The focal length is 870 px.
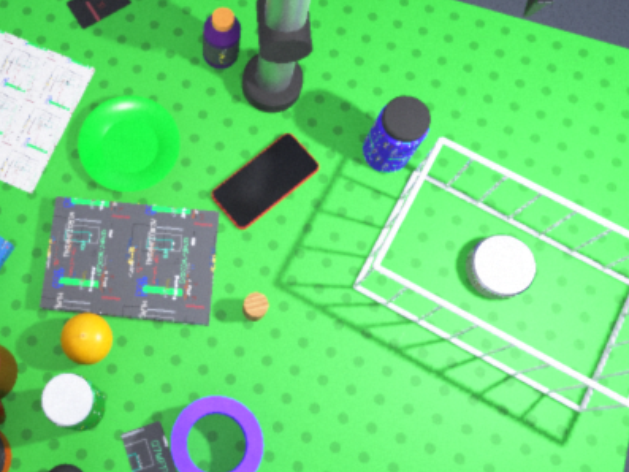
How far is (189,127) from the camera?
1.242 meters

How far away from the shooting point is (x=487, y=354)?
118.5cm

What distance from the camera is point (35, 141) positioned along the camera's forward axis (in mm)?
1207

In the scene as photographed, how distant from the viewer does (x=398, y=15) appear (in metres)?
1.328

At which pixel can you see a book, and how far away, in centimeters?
[130, 260], 116.6 centimeters

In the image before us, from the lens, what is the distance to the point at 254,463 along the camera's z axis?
1.097 m

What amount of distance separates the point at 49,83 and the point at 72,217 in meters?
0.216

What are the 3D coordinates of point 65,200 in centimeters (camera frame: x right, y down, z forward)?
(-34.2, -4.8, 117.4)

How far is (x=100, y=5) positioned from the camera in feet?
4.169

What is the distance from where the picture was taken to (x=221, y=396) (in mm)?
1110

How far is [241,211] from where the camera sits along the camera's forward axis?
47.79 inches

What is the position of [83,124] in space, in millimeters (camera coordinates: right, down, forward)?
(-327, -158, 1206)
